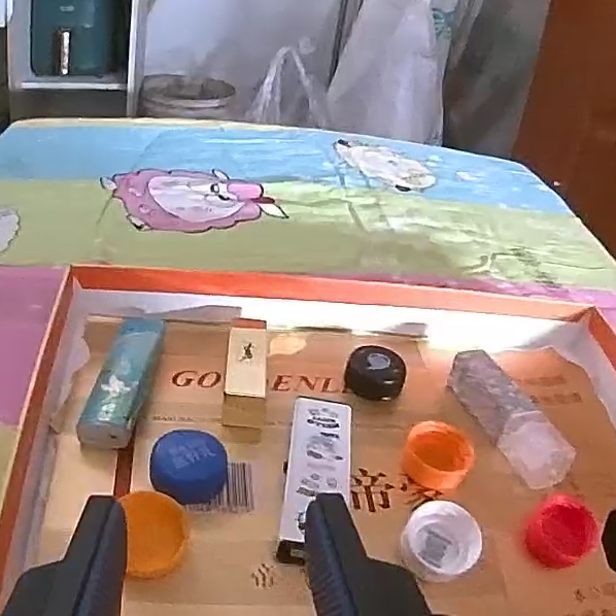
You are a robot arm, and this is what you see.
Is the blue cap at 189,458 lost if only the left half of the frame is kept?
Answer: No
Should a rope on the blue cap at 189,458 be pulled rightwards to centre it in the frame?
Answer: Yes
